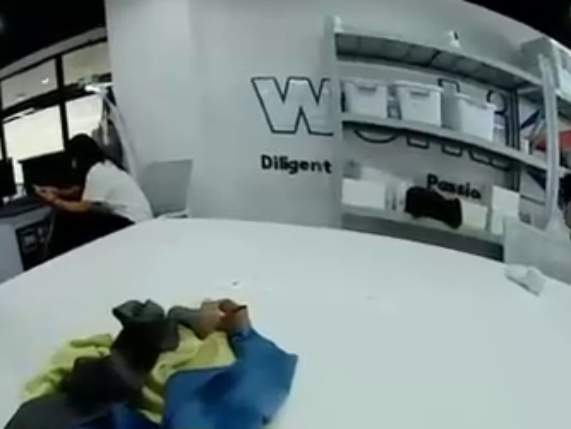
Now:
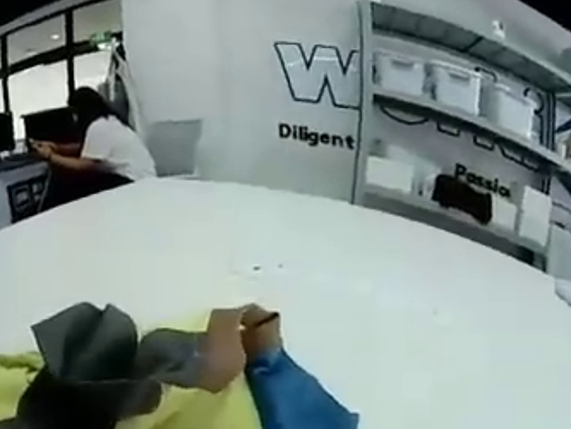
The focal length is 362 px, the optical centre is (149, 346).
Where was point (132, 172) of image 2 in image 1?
[131, 213]
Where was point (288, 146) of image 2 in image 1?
[271, 177]
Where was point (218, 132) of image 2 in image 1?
[206, 169]
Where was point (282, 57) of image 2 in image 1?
[258, 92]
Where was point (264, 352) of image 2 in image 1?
[239, 328]
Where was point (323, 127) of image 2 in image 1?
[301, 155]
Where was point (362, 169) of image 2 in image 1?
[339, 191]
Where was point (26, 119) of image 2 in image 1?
[24, 164]
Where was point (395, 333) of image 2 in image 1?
[333, 315]
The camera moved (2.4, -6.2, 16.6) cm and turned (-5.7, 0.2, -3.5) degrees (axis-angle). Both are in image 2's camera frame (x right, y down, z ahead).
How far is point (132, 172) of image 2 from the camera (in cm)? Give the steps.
Match in image 1: (131, 213)
Lens distortion: too large to triangulate
Depth by eye ≈ 183.1 cm
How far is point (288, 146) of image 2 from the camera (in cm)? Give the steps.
Match in image 1: (271, 177)
Lens distortion: too large to triangulate
Depth by eye ≈ 209.0 cm
